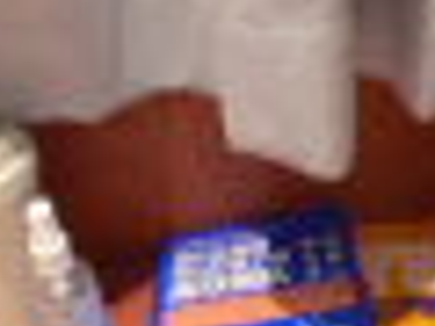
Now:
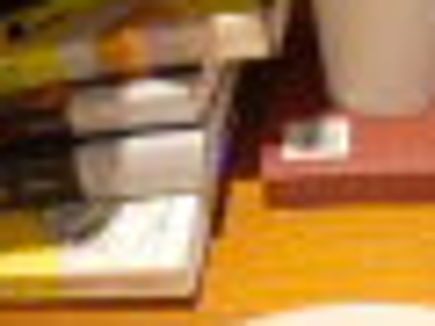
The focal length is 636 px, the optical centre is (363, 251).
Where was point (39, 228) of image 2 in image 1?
out of view
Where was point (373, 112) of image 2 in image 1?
out of view
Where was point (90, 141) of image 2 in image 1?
out of view
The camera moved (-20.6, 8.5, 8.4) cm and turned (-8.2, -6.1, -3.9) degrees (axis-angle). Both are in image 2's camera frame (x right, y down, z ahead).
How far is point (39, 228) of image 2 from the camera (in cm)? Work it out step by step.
In image 1: out of view, so can't triangulate
Estimated depth ≈ 27.2 cm
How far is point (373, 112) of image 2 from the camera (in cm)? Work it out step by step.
In image 1: out of view, so can't triangulate
Estimated depth ≈ 32.7 cm
